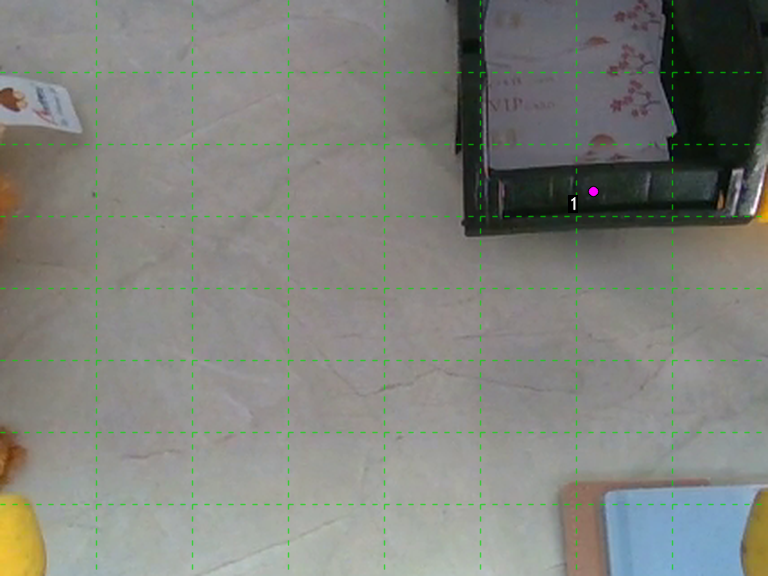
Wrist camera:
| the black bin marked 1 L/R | right |
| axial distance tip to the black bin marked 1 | 20.2 centimetres |
